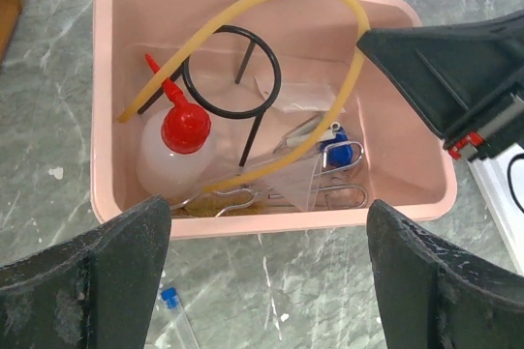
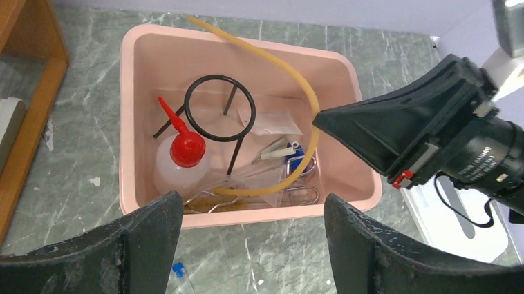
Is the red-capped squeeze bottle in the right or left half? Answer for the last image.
left
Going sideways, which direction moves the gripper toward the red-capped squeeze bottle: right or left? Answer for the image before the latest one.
left
